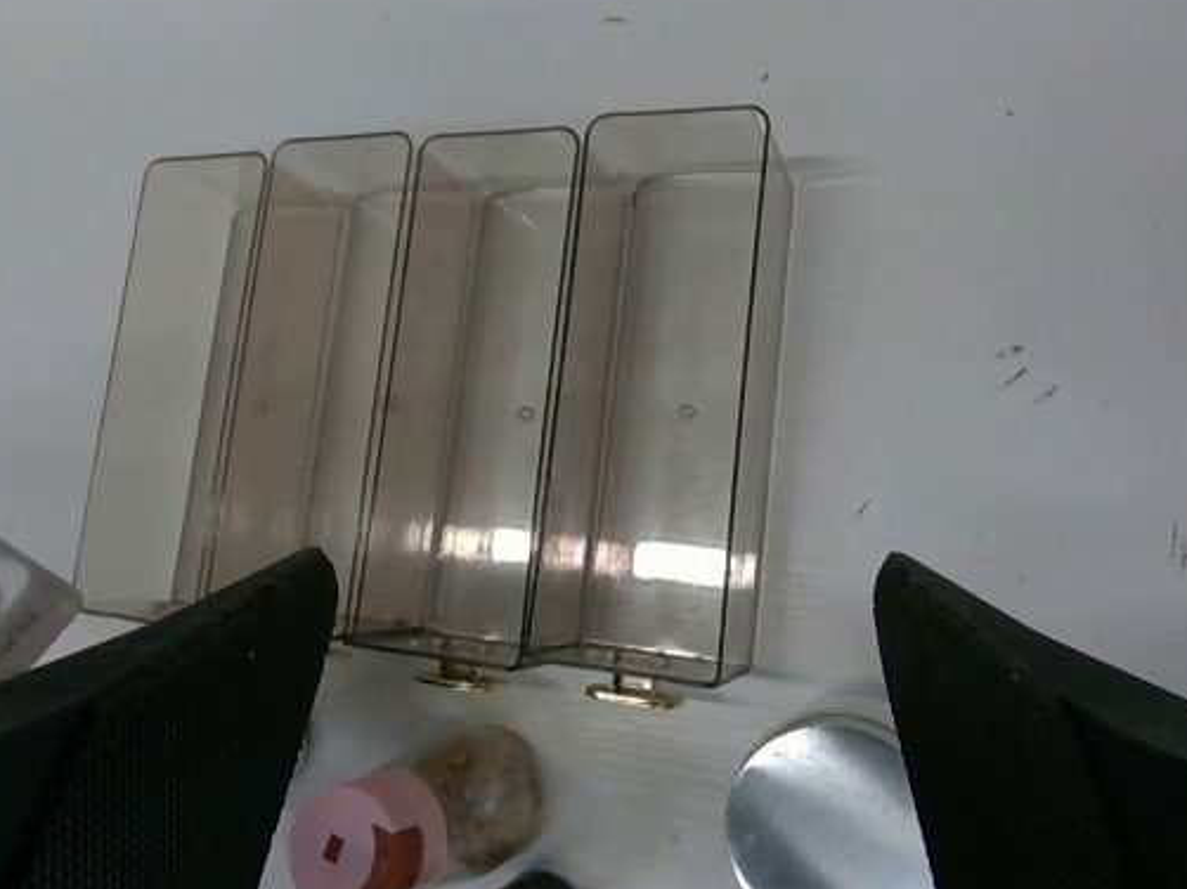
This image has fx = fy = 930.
Input: How wide is the pink-lidded jar, so I know how far to open the claw, in cm?
Output: 4.6
Input: Distance from camera: which is greater, the grey lid at [824, 835] or the pink lid at [372, 835]?
Output: pink lid
Input: From the camera, how far is the pink-lidded jar, in cm?
Output: 35.8
Input: Please give distance of the grey lid at [824, 835] from the pink-lidded jar at [452, 809]. Report lengths in cm.
Output: 17.8
